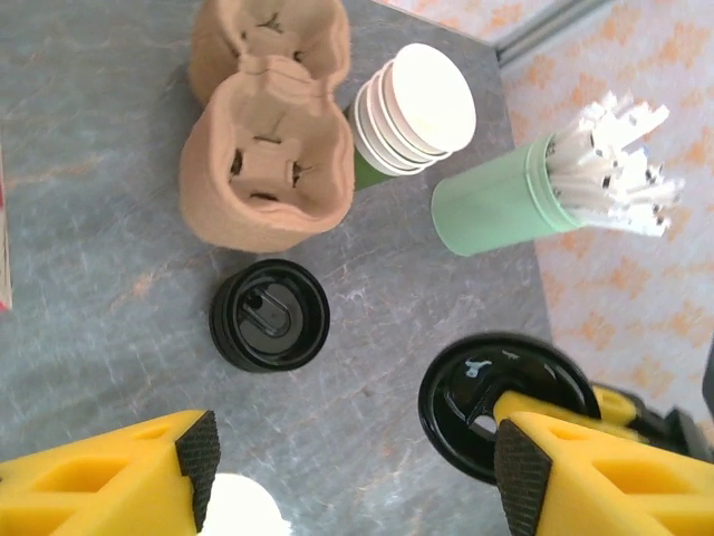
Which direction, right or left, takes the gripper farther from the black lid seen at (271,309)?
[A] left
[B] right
[B] right
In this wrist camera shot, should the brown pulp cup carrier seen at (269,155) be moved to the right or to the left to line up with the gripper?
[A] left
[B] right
[B] right
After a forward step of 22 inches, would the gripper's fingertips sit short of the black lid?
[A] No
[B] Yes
[A] No
